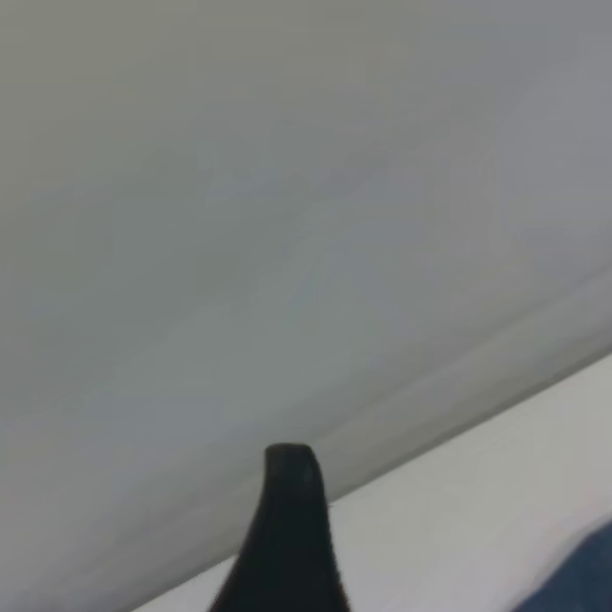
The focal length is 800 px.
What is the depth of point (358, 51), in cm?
59.5
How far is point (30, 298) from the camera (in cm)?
61.5
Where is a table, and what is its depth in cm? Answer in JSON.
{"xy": [461, 525], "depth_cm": 77.0}
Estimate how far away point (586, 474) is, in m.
0.762
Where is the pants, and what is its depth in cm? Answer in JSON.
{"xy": [592, 591], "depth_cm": 67.5}
